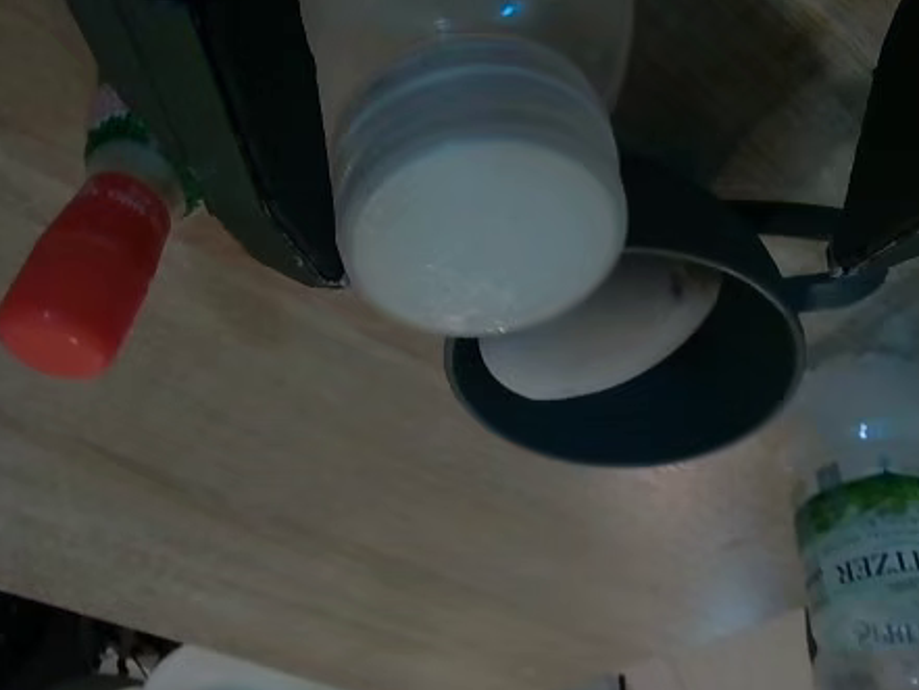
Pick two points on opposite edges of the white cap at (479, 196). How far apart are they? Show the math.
True span ≈ 4.0 cm
Edge pixels: (468, 39), (490, 332)
Span in pixels = √((490 − 468)² + (332 − 39)²) = 294 px
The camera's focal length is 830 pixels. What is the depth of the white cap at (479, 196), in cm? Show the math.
Depth = focal length × true span ÷ span in pixels = 830 × 4.0 ÷ 294 = 11.3 cm
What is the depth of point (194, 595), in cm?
57.3
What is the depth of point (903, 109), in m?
0.087
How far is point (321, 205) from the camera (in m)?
0.095
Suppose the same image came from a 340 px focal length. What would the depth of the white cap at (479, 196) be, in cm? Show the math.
Depth = focal length × true span ÷ span in pixels = 340 × 4.0 ÷ 294 = 4.6 cm
